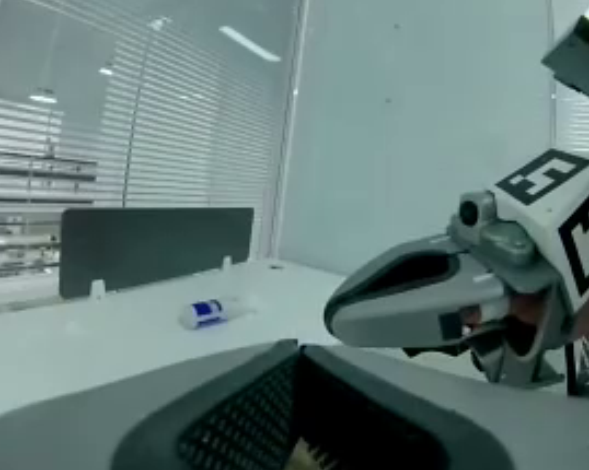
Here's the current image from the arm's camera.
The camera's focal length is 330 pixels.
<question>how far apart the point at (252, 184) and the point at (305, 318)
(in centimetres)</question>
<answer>I get 64.9 cm.</answer>
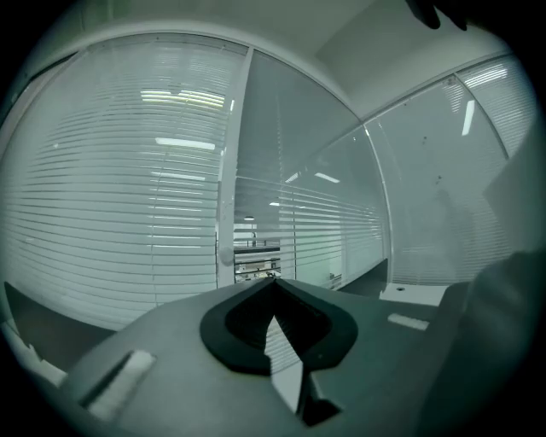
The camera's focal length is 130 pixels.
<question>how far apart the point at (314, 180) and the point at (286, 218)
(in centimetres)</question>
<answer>I get 21.7 cm.</answer>
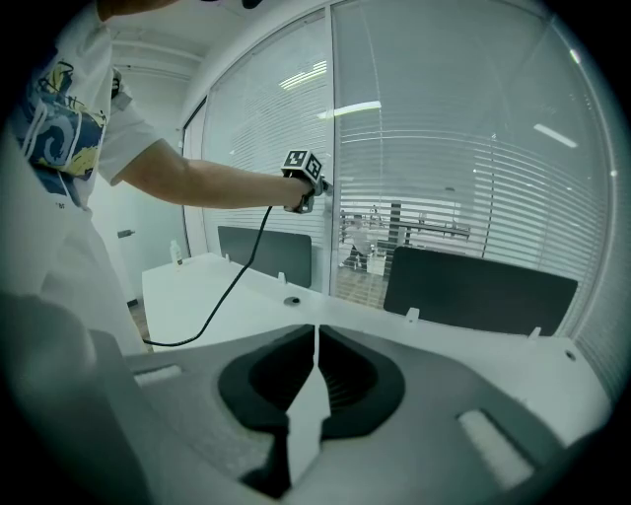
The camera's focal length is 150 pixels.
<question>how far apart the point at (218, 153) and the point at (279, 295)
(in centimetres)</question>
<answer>I get 107.9 cm.</answer>
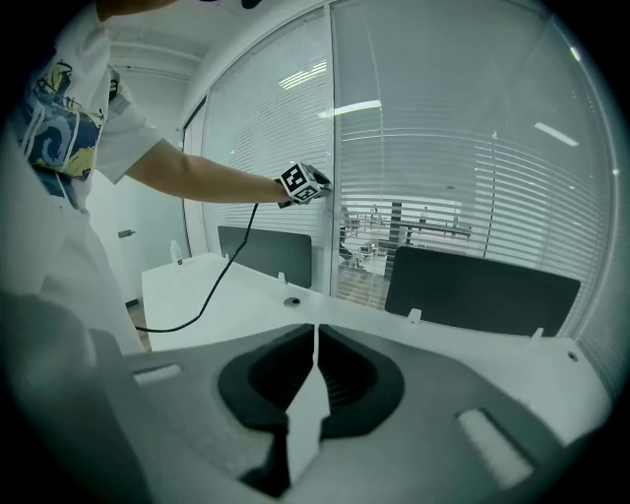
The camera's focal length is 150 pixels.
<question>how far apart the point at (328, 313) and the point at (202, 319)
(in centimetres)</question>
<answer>I get 45.9 cm.</answer>
